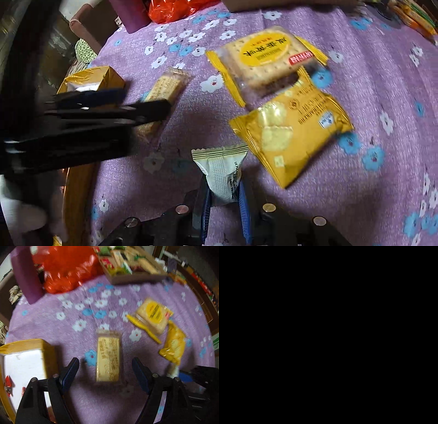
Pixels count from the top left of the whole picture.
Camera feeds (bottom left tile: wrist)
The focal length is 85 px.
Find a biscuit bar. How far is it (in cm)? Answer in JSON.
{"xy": [108, 358], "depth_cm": 12.2}
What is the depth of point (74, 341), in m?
0.139
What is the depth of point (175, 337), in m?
0.117
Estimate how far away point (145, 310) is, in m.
0.144
